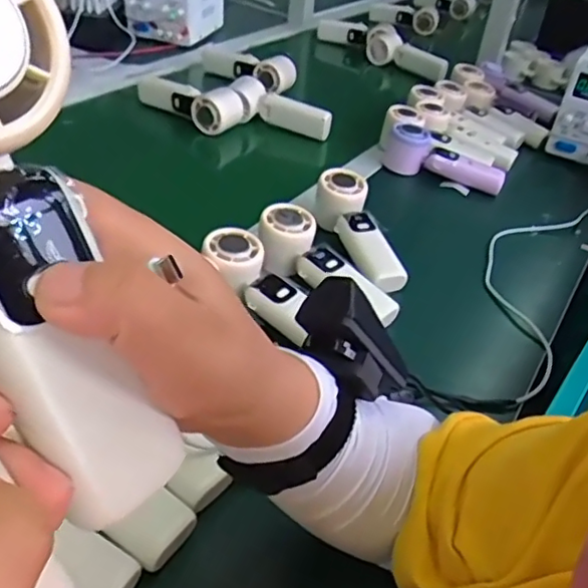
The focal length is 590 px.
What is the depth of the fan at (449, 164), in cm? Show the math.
Edges: (386, 144), (505, 174)
Real size ≈ 17.2 cm
Size in the image = √((505 - 386)² + (174 - 144)²) = 123 px
Distance = focal length × real size / size in the image = 590 × 17.2 / 123 = 82.5 cm
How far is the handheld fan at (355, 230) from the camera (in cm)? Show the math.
Edges: (331, 168), (386, 293)
Real size ≈ 14.8 cm
Size in the image = √((386 - 331)² + (293 - 168)²) = 137 px
Distance = focal length × real size / size in the image = 590 × 14.8 / 137 = 63.7 cm
